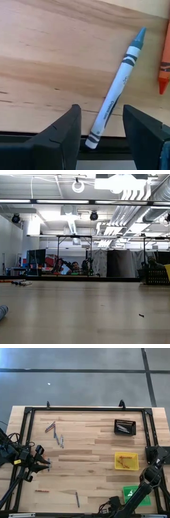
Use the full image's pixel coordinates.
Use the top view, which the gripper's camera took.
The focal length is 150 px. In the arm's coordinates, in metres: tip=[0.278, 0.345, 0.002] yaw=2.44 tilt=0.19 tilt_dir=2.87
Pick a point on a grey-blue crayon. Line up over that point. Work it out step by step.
Grey-blue crayon: pixel (117, 92)
Where the gripper would land: (103, 110)
Offset right in the image ≈ 0.010 m
Offset up in the image ≈ 0.013 m
Image right, in the arm's axes = (cos(yaw), sin(yaw)) = (cos(2.44), sin(2.44)) = (-0.764, 0.645)
Image up, in the arm's axes = (-sin(yaw), cos(yaw)) = (-0.645, -0.764)
Move = offset right × image right + offset up × image up = 0.010 × (-0.764, 0.645) + 0.013 × (-0.645, -0.764) = (-0.016, -0.003) m
New position = tip + move = (0.278, 0.345) + (-0.016, -0.003) = (0.262, 0.342) m
Distance to move = √((-0.016)² + (-0.003)²) = 0.016 m
Lined up to begin with (within 0.02 m)? 0.016 < 0.02, so yes
